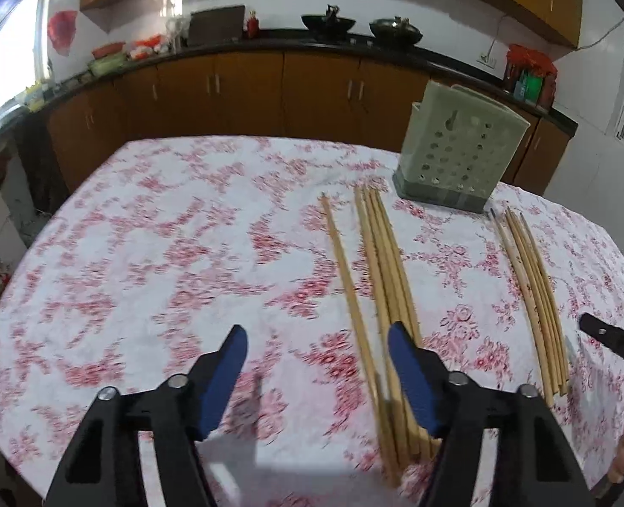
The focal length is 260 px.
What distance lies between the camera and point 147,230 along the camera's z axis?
0.226 metres

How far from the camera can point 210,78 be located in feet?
3.681

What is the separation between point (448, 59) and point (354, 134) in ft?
3.405

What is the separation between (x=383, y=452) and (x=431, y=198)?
0.276 m

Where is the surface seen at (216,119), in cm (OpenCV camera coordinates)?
(-55.4, -77.6, 131.3)

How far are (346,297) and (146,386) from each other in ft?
0.521

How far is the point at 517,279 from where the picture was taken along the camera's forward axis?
22.4 cm

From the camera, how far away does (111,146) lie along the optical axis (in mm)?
1258

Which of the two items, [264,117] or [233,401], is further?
[264,117]

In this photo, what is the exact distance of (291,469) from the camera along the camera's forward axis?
110 millimetres

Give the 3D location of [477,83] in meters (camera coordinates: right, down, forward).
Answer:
(0.889, -0.940, 0.999)

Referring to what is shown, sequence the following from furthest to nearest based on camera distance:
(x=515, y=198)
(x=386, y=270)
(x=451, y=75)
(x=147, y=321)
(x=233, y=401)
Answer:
(x=451, y=75) → (x=515, y=198) → (x=386, y=270) → (x=147, y=321) → (x=233, y=401)

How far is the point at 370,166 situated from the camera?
1.128 ft

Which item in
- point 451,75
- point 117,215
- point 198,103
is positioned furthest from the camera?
point 198,103

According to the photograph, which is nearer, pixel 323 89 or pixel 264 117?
pixel 323 89

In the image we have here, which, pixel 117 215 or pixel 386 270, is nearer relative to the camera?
pixel 386 270

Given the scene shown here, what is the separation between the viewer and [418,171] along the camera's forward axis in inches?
10.66

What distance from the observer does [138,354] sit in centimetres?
14.5

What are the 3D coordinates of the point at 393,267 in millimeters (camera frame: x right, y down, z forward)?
(69, 12, 214)

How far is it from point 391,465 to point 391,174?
0.329 metres

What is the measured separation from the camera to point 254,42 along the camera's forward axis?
1081 millimetres

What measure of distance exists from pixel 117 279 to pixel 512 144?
0.430 metres

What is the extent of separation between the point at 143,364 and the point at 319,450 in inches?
4.98
